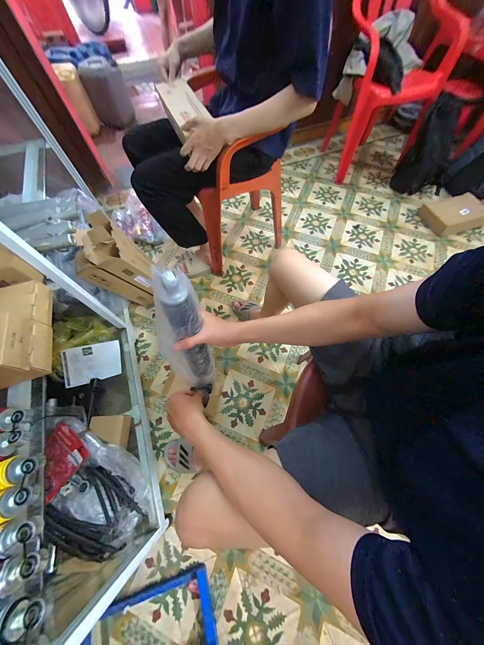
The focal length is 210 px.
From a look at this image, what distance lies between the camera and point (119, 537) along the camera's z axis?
0.593 meters

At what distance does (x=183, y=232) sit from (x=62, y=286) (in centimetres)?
53.8

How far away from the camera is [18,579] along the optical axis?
31.4 cm

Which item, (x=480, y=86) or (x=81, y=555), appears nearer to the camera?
(x=81, y=555)

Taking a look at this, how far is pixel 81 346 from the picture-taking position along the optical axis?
2.748 ft

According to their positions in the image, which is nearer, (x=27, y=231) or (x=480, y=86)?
(x=27, y=231)

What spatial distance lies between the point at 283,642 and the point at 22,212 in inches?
59.15

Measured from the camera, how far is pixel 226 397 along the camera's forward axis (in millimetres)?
899

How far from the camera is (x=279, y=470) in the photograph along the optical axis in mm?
352

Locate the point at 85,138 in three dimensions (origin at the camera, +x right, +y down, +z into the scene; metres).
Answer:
(-0.979, -1.153, 1.339)

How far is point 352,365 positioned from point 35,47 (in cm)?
196.3

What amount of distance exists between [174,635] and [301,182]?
2.155m

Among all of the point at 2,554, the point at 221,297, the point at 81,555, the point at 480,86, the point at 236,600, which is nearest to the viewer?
the point at 2,554

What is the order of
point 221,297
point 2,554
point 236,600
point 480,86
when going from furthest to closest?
point 480,86 → point 221,297 → point 236,600 → point 2,554

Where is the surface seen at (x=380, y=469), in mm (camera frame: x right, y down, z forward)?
(254, 271, 394)

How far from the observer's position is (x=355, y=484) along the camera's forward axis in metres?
0.396

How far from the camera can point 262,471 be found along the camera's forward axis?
0.342m

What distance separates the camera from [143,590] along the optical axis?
667 mm

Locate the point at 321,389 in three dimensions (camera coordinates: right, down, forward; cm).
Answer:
(19.1, 16.1, 51.3)

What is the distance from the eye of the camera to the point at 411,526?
1.134ft

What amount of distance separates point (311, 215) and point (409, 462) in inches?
52.47

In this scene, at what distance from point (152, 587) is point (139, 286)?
1041 mm
